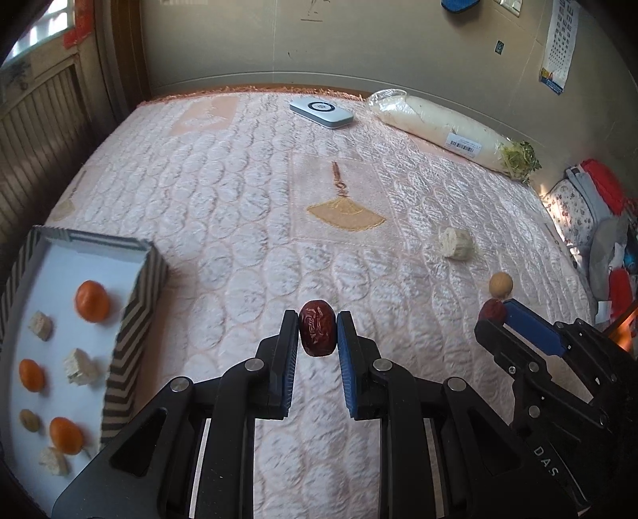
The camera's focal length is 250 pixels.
Q1. What's the camera depth reading for the spot at column 371, row 381?
A1. 3.0 inches

Q2. How much distance lies between the spot at column 266, row 74 and the spot at column 373, row 236, point to point?
A2. 23.1 inches

Q3. Kindly provide the distance between the spot at column 524, row 278 and the spot at column 287, row 103.
A3. 17.5 inches

Q4. Is the spot at column 373, row 236 out past 14 inches from the camera? Answer yes or no.
A4. no

Q5. Depth of the spot at column 363, row 341 from the viewer?
A5. 3.8 inches

Q6. how far away is the spot at column 266, row 74 from the camera in this shot
A6. 20.1 inches

